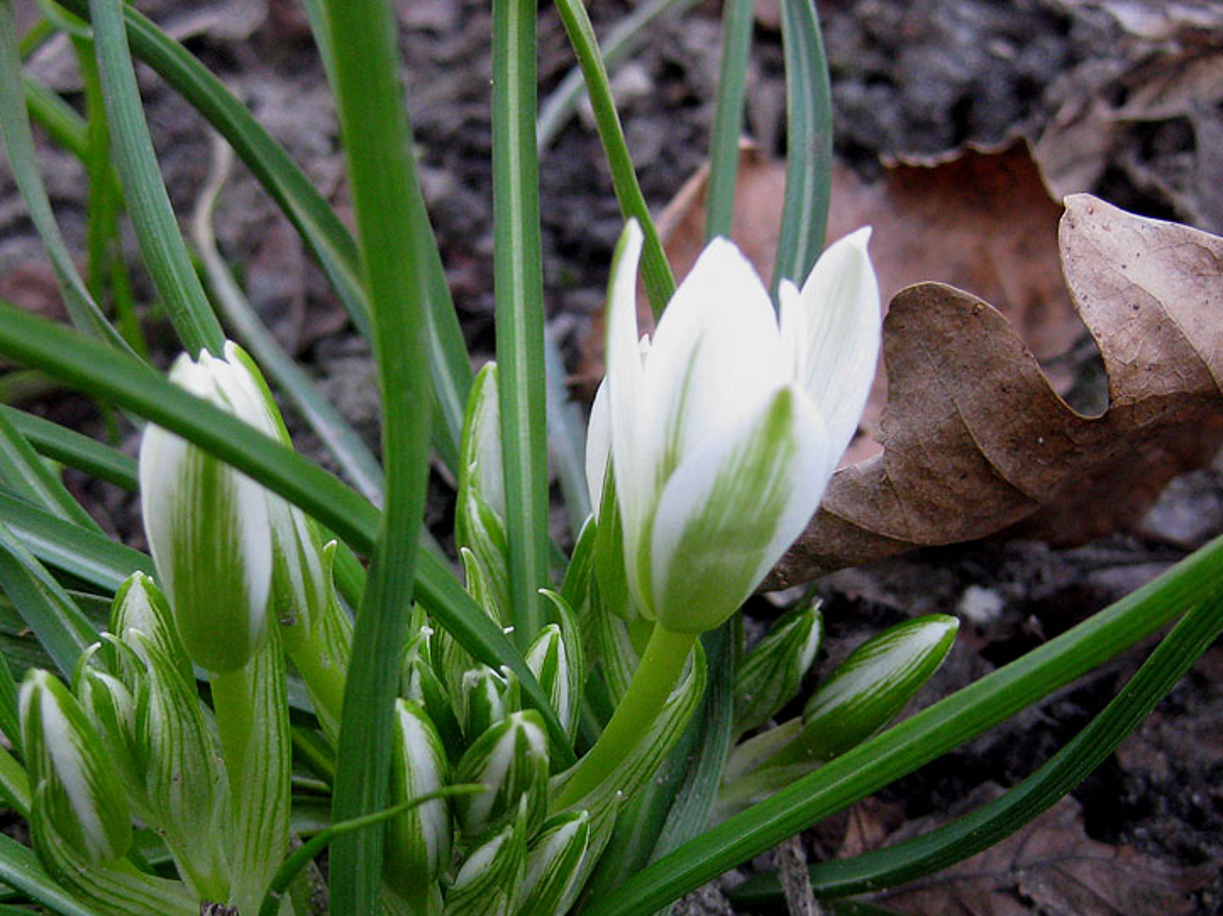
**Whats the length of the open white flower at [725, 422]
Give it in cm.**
2.1cm

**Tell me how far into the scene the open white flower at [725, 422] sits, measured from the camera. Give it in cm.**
8.4cm

